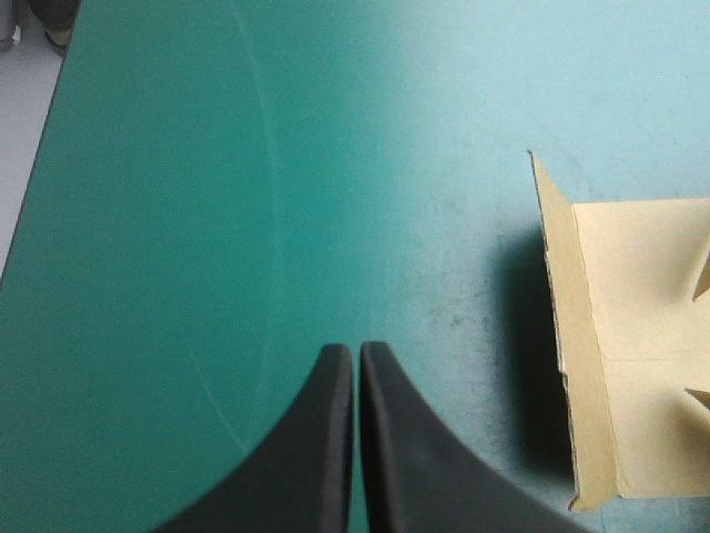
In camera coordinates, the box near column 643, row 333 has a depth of 33.6 centimetres.
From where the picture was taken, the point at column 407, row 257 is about 37.5 centimetres away.
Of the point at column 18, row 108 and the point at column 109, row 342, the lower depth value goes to the point at column 109, row 342.
